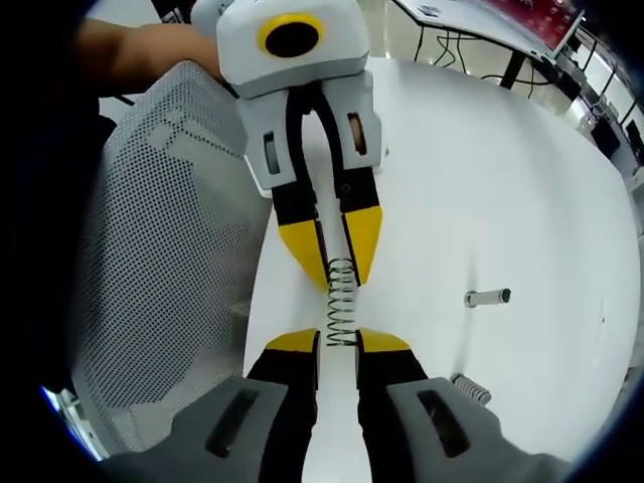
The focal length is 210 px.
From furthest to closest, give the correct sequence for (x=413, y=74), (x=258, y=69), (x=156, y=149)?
(x=413, y=74) > (x=156, y=149) > (x=258, y=69)

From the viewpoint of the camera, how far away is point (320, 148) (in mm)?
236

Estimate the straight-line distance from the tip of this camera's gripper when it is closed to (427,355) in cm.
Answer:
9.7

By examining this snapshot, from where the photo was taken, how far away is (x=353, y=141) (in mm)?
105

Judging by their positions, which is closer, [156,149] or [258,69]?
[258,69]

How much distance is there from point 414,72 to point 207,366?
0.550m

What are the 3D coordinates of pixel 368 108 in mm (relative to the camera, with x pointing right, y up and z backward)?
(22, 72, -101)

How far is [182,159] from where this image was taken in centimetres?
16.0

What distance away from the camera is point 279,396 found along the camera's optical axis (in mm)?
50

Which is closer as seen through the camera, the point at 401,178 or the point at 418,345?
the point at 418,345

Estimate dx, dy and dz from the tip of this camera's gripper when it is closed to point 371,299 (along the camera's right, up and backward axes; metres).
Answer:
(0.033, 0.009, -0.053)

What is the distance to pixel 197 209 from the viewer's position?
18.9cm

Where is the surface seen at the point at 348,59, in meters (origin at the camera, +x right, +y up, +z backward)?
(0.009, 0.088, -0.077)

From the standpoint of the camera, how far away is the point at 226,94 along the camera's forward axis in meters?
0.163

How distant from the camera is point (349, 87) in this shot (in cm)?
9.7

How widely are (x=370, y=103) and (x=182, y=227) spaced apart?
195mm

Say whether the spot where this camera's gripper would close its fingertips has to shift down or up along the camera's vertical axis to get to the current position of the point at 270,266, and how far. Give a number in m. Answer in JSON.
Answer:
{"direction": "up", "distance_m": 0.035}

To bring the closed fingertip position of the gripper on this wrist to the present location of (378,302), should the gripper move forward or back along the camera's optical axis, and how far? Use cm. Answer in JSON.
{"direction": "forward", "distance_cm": 5.1}

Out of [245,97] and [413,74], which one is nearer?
[245,97]

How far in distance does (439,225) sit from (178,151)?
26.3 cm

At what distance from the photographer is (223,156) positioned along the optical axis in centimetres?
20.4

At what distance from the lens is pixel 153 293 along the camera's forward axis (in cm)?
14.6

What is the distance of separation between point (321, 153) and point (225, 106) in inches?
4.84

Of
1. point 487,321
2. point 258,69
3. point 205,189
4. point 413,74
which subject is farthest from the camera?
point 413,74

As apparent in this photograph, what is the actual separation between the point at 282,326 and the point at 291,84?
0.188 m

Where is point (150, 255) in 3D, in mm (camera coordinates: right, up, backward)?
(-164, -15, -144)

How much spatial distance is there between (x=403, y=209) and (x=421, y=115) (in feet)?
0.514
